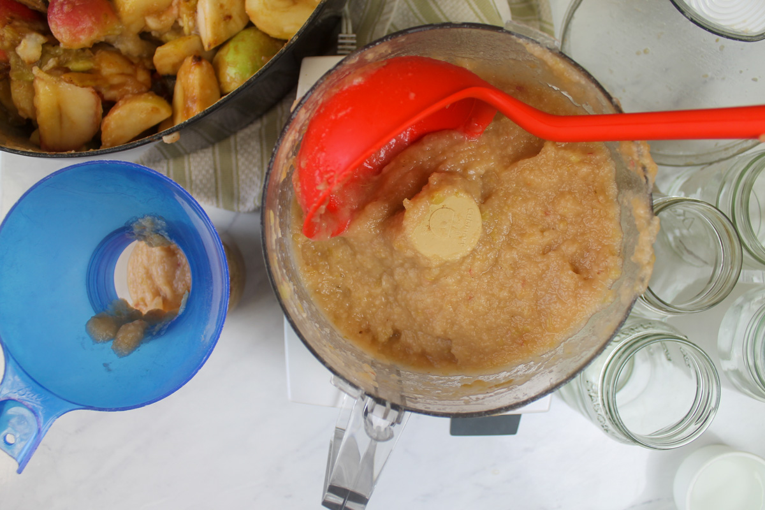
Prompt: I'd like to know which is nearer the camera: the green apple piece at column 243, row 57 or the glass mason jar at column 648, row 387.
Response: Closer: the green apple piece

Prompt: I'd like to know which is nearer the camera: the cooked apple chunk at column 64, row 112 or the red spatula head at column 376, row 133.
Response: Closer: the red spatula head

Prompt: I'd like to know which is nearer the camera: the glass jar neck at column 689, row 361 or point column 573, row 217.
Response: Closer: point column 573, row 217

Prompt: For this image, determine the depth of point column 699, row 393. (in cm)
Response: Roughly 35.5 centimeters.

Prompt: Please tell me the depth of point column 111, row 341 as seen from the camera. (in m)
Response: It's roughly 0.327 meters from the lens.

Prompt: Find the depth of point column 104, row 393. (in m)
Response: It's 0.311 meters away.

